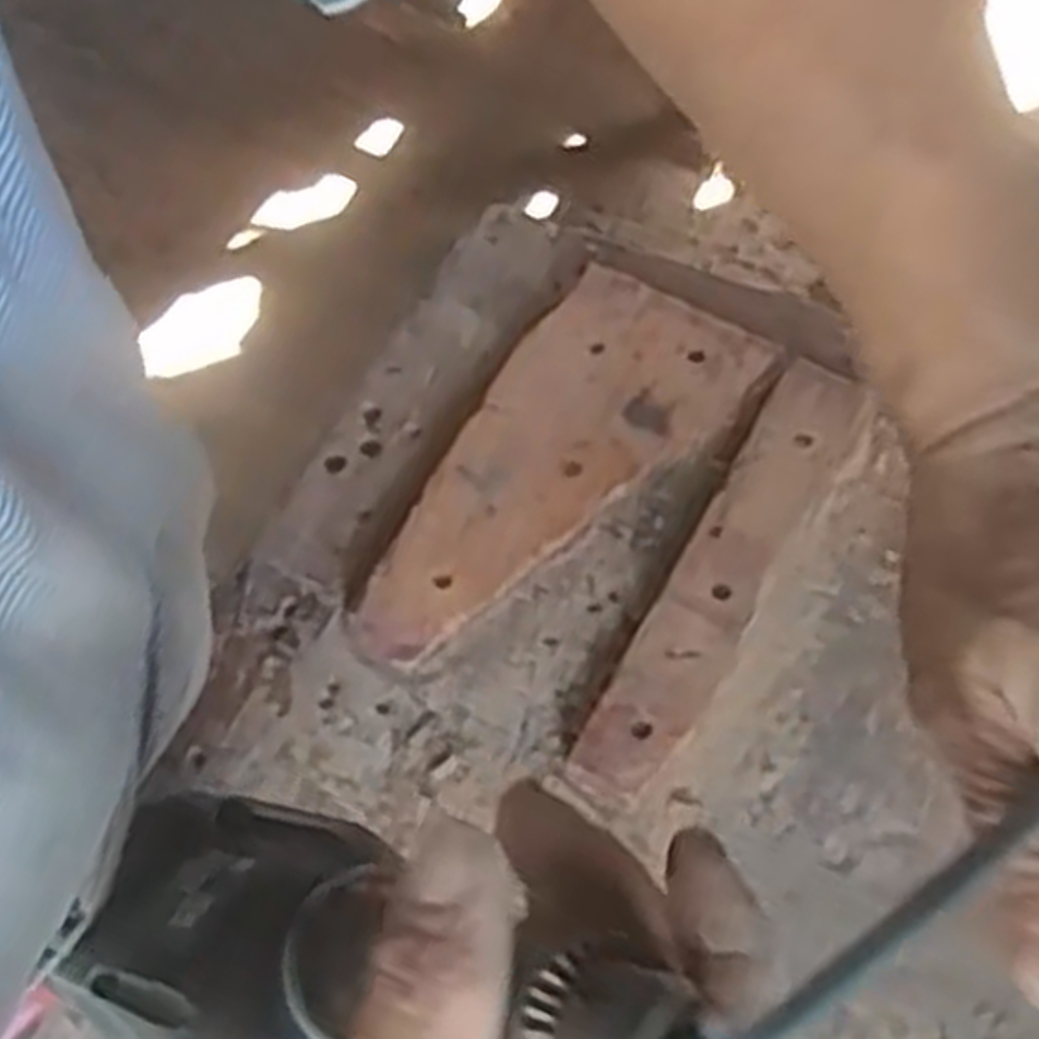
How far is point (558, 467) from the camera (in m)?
0.704
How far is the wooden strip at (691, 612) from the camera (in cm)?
69.1
